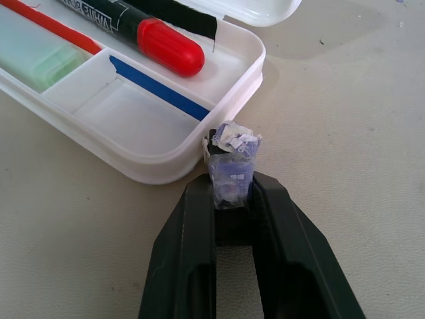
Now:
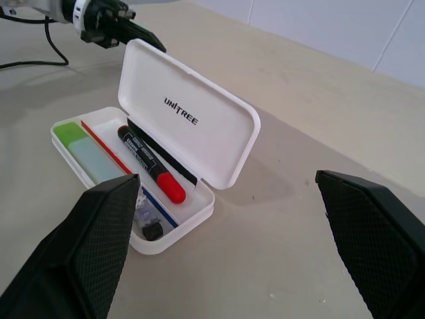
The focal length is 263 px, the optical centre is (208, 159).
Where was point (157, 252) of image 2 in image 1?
[180, 173]
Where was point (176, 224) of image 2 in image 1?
[205, 111]
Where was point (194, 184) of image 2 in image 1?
[212, 35]
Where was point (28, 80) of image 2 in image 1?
out of view
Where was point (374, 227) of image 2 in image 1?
on the gripper
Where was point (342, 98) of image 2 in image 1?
out of view
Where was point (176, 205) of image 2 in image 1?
[190, 80]
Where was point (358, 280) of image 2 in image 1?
on the gripper
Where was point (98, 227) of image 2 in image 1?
on the gripper
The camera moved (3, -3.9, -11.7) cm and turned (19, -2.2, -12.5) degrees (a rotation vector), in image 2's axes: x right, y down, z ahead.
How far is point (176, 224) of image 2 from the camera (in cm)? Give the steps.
In image 1: (205, 111)
Lens distortion: small
Corrected for the turn = (205, 111) rotated by (-19, 2.2, 12.5) degrees = (216, 200)
Disparity in x = 216 - 176 = 40 px
Pixels from centre = 216 - 208 = 8 px
Depth = (focal length · move right - pixels from centre · move ahead) / disparity = (263 · 3 - 8 · (-11.7)) / 40 = (789 - (-93.6)) / 40 = 882.6 / 40 = 22.1 cm
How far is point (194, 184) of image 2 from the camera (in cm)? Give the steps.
In image 1: (212, 35)
Lens distortion: small
Corrected for the turn = (212, 35) rotated by (-19, 2.2, 12.5) degrees = (237, 134)
Disparity in y = 134 - 184 = -50 px
Pixels from centre = 134 - 159 = -25 px
Depth = (focal length · move down - pixels from centre · move ahead) / disparity = (263 · (-3.9) - (-25) · (-11.7)) / (-50) = (-1025.7 - 292.5) / (-50) = -1318.2 / (-50) = 26.4 cm
